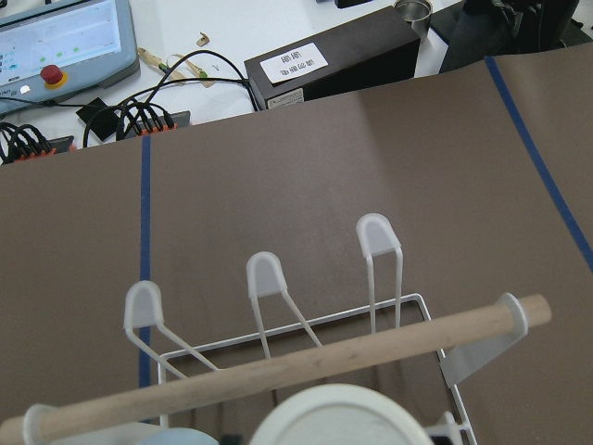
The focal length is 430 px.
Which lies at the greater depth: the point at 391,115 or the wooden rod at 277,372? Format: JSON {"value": "point at 391,115"}
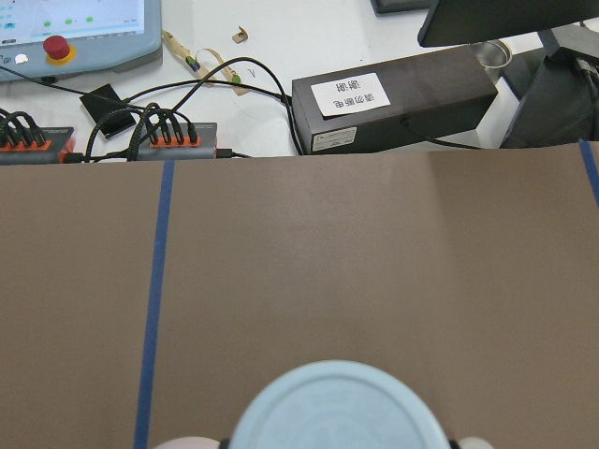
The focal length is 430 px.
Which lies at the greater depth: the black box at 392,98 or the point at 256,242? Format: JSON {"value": "black box at 392,98"}
